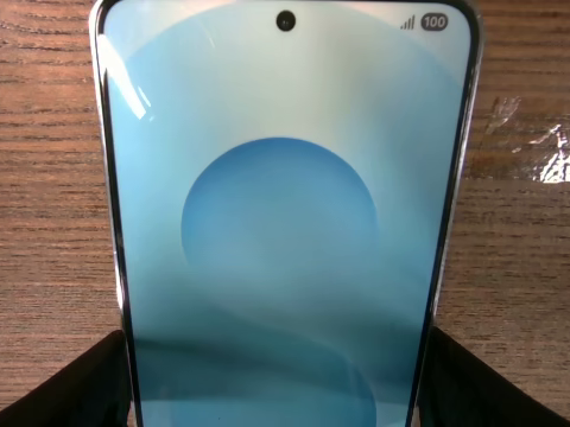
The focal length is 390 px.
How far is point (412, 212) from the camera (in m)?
0.07
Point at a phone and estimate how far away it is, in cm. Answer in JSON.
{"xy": [286, 106], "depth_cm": 6.9}
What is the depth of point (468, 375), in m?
0.07
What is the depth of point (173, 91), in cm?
6.8
